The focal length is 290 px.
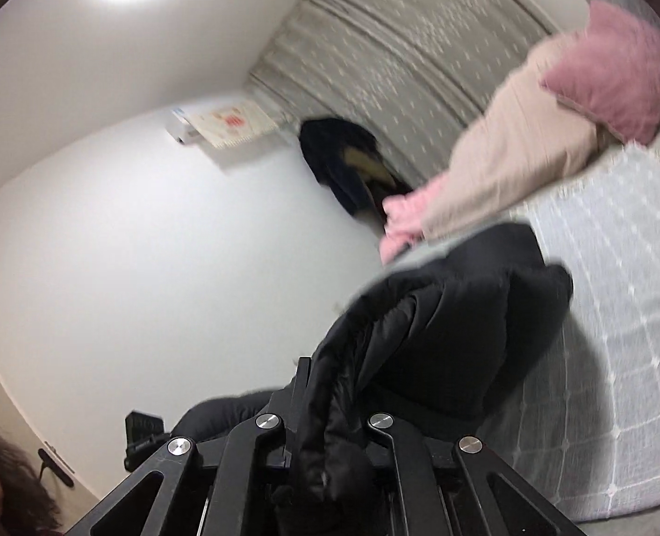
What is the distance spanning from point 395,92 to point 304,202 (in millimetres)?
1282

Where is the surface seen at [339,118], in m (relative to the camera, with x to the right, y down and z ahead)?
(0.088, -1.417, 2.469)

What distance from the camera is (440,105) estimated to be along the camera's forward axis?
2029mm

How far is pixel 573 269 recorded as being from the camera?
378 mm

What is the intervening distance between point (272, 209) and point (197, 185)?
0.58m

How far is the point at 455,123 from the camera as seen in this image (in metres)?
2.06

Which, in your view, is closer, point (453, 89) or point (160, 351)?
point (160, 351)

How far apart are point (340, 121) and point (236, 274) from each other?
1745 mm

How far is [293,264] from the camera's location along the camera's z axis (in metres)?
1.97

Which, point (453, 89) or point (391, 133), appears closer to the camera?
point (453, 89)

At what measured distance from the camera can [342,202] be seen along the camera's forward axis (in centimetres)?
254.4

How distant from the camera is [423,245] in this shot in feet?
3.92

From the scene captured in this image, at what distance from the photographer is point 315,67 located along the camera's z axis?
226.7cm

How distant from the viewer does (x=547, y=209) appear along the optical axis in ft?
1.94

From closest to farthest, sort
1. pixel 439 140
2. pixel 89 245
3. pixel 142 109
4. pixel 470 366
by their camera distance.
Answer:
pixel 470 366, pixel 89 245, pixel 142 109, pixel 439 140

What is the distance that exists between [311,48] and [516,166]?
7.843 feet

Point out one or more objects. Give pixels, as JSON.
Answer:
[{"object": "checked fringed throw", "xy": [627, 337]}]

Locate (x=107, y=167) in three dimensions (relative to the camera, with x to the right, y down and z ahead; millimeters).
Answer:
(-1466, -695, 1396)
